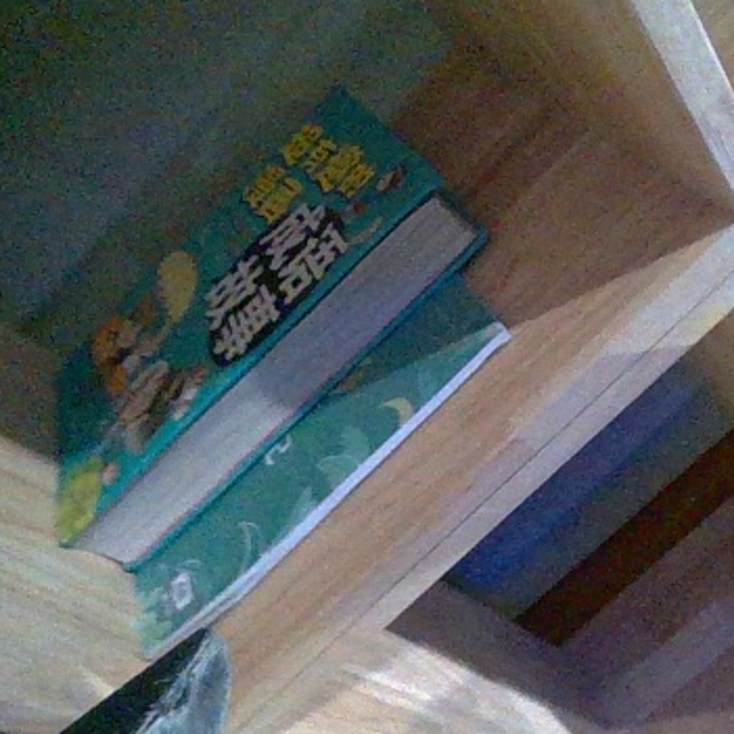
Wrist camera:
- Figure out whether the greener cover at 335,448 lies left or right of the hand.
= left
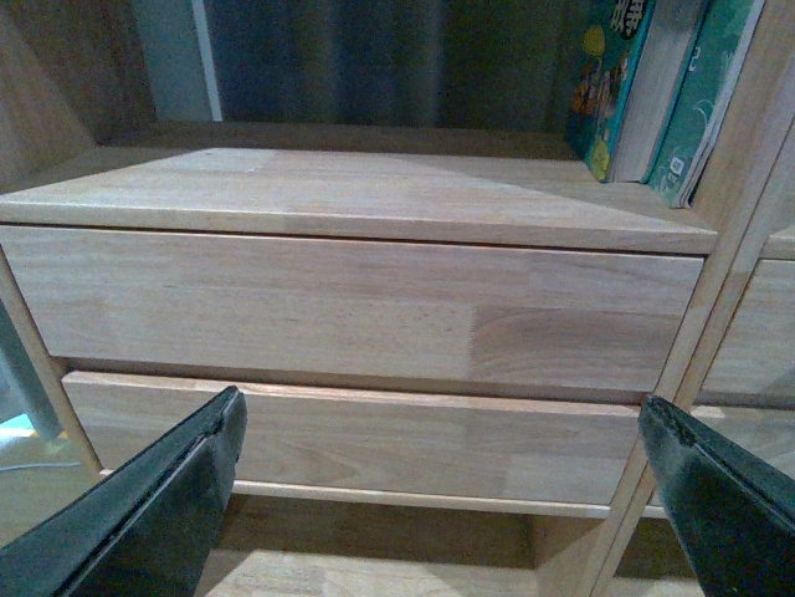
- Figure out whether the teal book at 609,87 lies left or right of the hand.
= right
